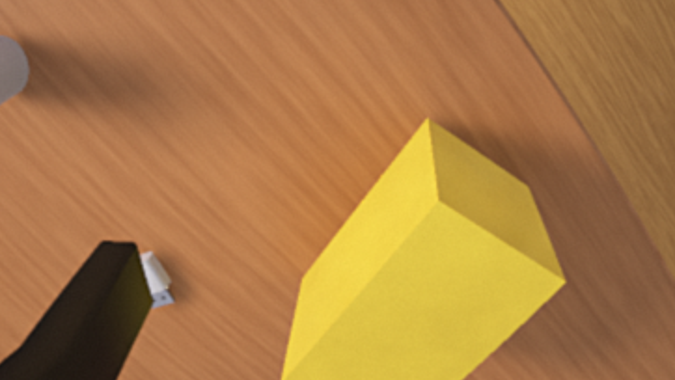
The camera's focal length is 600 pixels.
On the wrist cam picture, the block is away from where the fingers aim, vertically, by 0.065 m down.
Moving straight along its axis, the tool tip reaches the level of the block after 0.081 m.
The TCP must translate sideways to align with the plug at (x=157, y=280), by 0.121 m left.
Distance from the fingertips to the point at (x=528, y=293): 0.112 m.
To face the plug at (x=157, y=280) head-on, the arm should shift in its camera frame down.
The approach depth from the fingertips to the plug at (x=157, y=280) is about 0.138 m.
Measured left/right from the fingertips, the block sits 0.003 m left.
